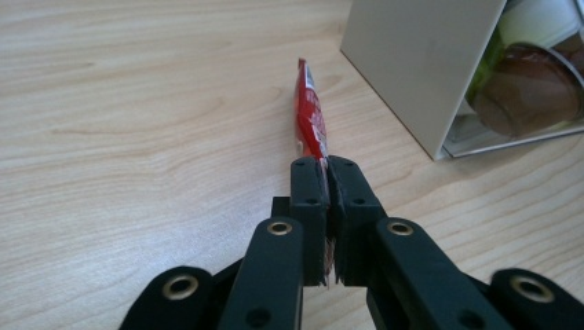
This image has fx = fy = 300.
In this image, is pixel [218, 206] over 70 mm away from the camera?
yes
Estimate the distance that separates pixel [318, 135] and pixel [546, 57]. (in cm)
around 11.6 cm
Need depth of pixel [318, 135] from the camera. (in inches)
around 5.6 in
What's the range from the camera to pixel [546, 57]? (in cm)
around 14.3 cm
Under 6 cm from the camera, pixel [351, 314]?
no
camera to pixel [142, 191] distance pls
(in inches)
around 6.2 in
